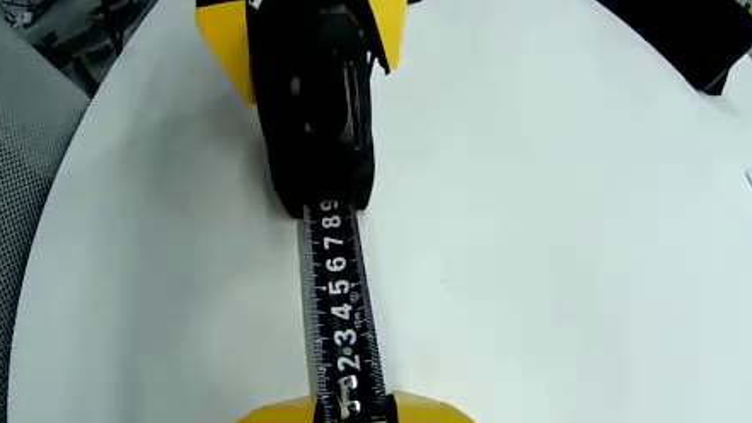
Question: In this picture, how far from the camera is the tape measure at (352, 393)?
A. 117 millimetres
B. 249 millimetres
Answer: A

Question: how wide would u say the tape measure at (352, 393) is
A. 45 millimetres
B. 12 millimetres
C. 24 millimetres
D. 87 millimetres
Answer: C

